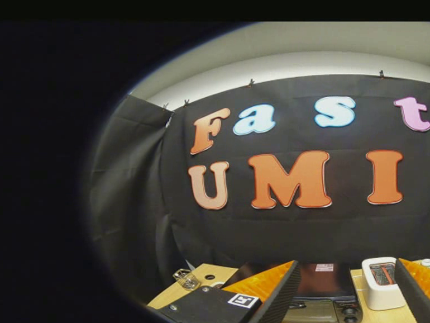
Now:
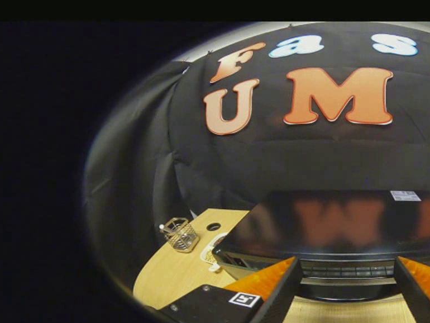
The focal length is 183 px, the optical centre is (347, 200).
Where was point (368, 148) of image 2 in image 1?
[316, 225]
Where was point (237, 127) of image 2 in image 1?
[218, 205]
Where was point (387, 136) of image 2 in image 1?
[330, 215]
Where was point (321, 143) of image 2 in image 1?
[280, 222]
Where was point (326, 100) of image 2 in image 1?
[280, 188]
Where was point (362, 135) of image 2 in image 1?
[311, 216]
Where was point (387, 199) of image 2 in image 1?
[312, 270]
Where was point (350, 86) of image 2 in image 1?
[296, 174]
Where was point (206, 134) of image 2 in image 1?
[195, 204]
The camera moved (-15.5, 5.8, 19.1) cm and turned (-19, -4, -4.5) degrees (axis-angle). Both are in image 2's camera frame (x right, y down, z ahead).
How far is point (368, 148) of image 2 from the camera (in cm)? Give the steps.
Same point in image 1: (316, 225)
Lens distortion: too large to triangulate
Depth by eye ≈ 61.7 cm
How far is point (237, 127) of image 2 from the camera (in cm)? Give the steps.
Same point in image 1: (218, 205)
Lens distortion: too large to triangulate
Depth by eye ≈ 58.9 cm
